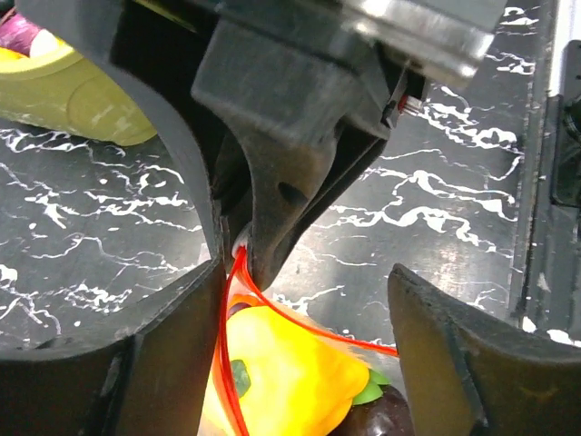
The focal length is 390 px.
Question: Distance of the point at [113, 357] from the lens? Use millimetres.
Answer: 70 mm

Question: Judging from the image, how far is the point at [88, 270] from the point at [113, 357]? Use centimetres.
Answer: 39.8 cm

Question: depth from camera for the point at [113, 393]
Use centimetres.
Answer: 7.0 cm

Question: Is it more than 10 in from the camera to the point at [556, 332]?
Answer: yep

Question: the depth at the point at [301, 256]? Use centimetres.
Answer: 40.0 cm

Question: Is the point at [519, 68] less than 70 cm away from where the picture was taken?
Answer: yep

